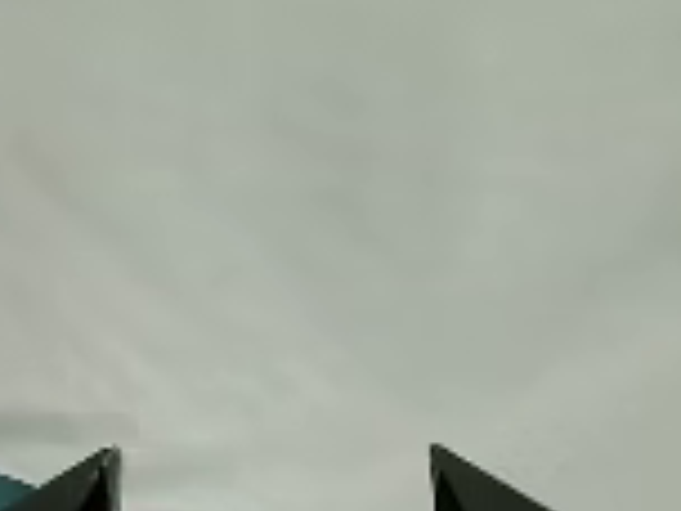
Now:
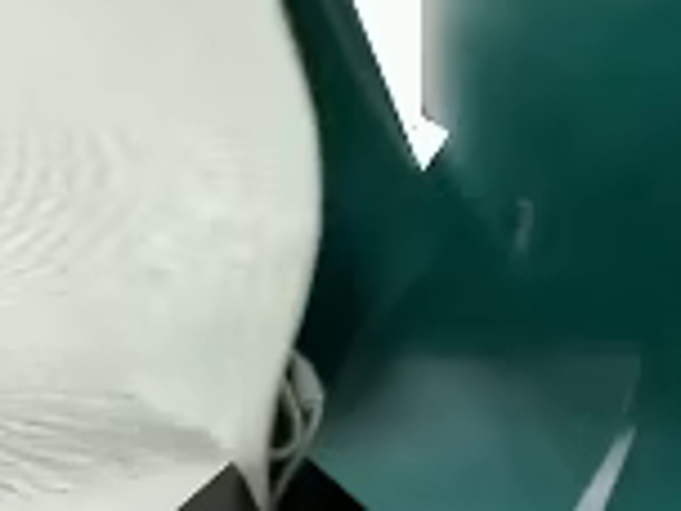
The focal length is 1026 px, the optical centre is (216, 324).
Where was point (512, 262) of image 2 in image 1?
out of view
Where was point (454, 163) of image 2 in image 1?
out of view
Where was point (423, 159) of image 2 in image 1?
out of view
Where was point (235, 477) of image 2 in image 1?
on the gripper
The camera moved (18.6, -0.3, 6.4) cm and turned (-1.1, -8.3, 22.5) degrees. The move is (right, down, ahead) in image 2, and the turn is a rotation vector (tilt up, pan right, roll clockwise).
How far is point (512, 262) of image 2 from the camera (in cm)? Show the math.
Match in image 1: out of view, so can't triangulate
Depth by eye ≈ 17.2 cm
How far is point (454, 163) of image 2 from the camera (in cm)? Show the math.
Match in image 1: out of view, so can't triangulate
Depth by eye ≈ 16.6 cm
